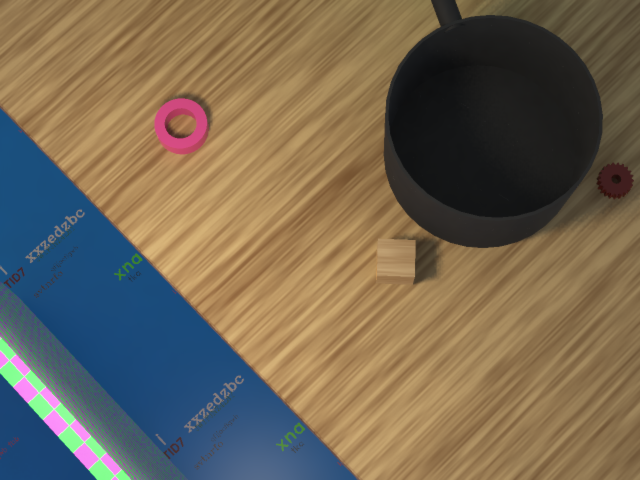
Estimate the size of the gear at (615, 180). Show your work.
True size ≈ 3.6 cm
Edges: (604, 195), (625, 167)
Apparent size = √((625 - 604)² + (195 - 167)²) = 35 px
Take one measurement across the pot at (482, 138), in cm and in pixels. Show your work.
True size ≈ 22.3 cm
Edges: (435, 235), (539, 26)
Apparent size = √((539 - 435)² + (235 - 26)²) = 233 px
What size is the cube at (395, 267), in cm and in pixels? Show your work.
True size ≈ 4.3 cm
Edges: (395, 283), (396, 239)
Apparent size = √((396 - 395)² + (283 - 239)²) = 44 px
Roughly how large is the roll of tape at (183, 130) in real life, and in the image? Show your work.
True size ≈ 5.6 cm
Edges: (169, 101), (194, 150)
Apparent size = √((194 - 169)² + (150 - 101)²) = 55 px
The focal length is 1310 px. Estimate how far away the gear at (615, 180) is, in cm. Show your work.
Depth = focal length × true size / apparent size = 1310 × 3.6 / 35 = 134.7 cm
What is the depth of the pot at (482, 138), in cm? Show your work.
Depth = focal length × true size / apparent size = 1310 × 22.3 / 233 = 125.4 cm
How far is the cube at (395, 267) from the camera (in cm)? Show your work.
Depth = focal length × true size / apparent size = 1310 × 4.3 / 44 = 128.0 cm
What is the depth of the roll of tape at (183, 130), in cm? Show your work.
Depth = focal length × true size / apparent size = 1310 × 5.6 / 55 = 133.4 cm
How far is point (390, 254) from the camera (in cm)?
125.2
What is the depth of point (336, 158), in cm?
131.4
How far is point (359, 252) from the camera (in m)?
1.290
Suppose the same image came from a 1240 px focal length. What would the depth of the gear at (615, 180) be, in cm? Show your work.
Depth = focal length × true size / apparent size = 1240 × 3.6 / 35 = 127.5 cm
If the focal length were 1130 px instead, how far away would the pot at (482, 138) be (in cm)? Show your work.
Depth = focal length × true size / apparent size = 1130 × 22.3 / 233 = 108.2 cm
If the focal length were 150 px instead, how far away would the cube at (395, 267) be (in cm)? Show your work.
Depth = focal length × true size / apparent size = 150 × 4.3 / 44 = 14.7 cm
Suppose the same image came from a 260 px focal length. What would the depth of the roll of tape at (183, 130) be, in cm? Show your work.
Depth = focal length × true size / apparent size = 260 × 5.6 / 55 = 26.5 cm
